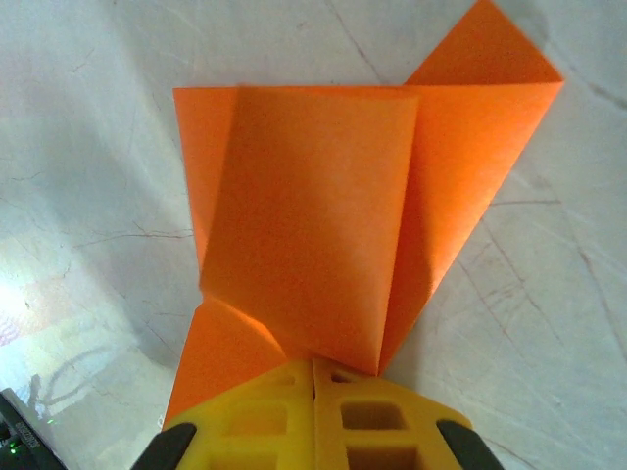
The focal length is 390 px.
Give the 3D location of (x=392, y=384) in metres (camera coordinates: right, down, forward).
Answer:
(0.017, 0.030, 0.077)

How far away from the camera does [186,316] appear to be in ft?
0.403

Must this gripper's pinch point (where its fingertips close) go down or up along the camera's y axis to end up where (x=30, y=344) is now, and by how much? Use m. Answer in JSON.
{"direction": "down", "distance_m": 0.039}

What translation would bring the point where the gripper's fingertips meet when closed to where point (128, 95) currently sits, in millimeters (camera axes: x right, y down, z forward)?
(-50, -73, 11)

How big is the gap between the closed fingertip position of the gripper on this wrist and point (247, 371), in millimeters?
20

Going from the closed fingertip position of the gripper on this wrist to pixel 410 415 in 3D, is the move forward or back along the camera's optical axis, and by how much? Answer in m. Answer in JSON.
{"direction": "back", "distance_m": 0.028}

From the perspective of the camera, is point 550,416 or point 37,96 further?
point 37,96

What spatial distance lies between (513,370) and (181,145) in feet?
0.275

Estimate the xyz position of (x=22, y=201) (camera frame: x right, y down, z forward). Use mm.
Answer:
(-137, -17, 182)

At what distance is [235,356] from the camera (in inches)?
4.06

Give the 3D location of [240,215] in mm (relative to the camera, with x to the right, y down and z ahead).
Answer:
(-15, -4, 82)

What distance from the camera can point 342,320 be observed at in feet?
0.250

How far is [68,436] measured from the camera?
284 millimetres

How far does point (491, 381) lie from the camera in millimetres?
67

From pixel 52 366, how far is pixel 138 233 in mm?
186

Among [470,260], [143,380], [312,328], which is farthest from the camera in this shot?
[143,380]

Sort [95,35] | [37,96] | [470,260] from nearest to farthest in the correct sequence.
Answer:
1. [470,260]
2. [95,35]
3. [37,96]

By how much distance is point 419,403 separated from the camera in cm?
6.9

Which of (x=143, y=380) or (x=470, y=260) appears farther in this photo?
(x=143, y=380)

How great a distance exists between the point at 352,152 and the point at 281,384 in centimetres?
4.9

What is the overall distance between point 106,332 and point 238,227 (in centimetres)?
12.2

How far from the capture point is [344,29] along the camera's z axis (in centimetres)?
6.3

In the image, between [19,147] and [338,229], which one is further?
[19,147]

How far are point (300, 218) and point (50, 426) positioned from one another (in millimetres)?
356

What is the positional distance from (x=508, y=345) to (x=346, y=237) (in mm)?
32

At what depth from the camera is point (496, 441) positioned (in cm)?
7.0

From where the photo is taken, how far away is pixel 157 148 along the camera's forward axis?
0.339 ft
